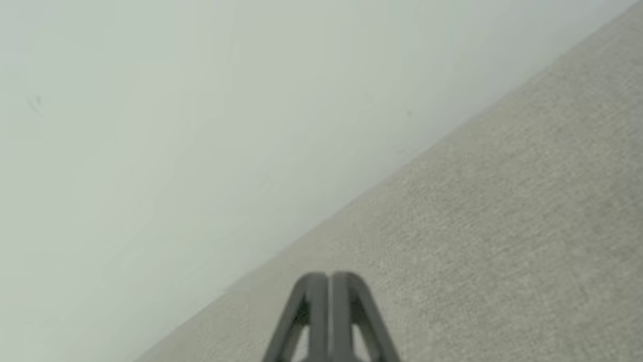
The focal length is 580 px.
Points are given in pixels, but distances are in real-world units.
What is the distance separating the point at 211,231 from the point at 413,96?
30.1cm

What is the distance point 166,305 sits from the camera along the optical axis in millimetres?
798

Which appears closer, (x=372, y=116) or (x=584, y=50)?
(x=584, y=50)

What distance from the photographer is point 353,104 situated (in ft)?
2.100

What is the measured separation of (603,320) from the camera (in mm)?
223

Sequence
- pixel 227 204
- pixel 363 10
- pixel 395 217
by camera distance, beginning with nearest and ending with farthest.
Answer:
1. pixel 395 217
2. pixel 363 10
3. pixel 227 204

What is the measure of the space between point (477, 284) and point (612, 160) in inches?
3.58

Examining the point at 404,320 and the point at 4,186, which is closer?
the point at 404,320

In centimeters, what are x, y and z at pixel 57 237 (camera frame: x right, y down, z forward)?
(-35.1, 7.5, 76.1)

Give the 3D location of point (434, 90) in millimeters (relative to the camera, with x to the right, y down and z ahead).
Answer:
(120, -95, 626)

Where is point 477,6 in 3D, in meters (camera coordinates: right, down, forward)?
(0.152, -0.169, 0.586)

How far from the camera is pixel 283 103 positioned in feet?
2.122

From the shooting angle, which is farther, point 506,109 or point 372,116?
point 372,116

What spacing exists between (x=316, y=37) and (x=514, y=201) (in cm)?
35.0

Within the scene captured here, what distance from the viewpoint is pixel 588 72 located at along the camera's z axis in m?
0.377

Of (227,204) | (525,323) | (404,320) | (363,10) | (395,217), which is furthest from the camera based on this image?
(227,204)

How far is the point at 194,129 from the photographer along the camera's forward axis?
66.9 cm

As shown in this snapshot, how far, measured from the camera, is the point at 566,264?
25.7 cm

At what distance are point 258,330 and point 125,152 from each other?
0.352 m

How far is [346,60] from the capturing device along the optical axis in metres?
0.619

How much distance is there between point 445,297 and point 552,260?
0.193 ft

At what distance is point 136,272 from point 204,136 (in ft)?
0.775

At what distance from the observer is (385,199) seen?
17.63 inches
